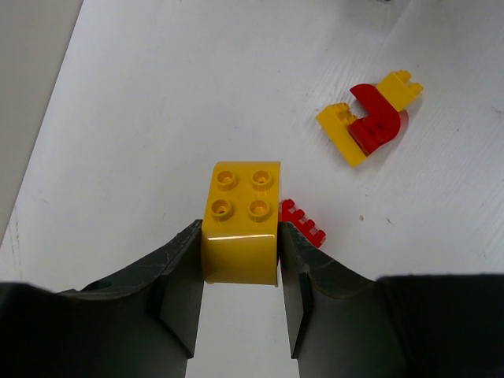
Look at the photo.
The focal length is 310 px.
If a tape measure were stretched from the studded yellow block near x=335, y=118 to the yellow lego near x=240, y=220, which way would it unroll in the image, right or left? Answer in JSON. Answer: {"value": "left"}
After a left-right mirror of this image, would the studded yellow block near x=335, y=118 sit in the right or left half? Answer in JSON. Answer: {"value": "left"}
A robot reported the yellow lego near x=240, y=220 as the more distant object compared with the studded yellow block near x=335, y=118. Was that report accurate? Answer in JSON. Answer: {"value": "no"}
Suppose the photo is turned upside down. Does the studded yellow block near x=335, y=118 end up nearer the top than the red lego near x=291, y=214? Answer in JSON. Answer: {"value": "no"}
Is it correct to say that the studded yellow block near x=335, y=118 sits farther from the camera than the yellow lego near x=240, y=220? Answer in JSON. Answer: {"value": "yes"}
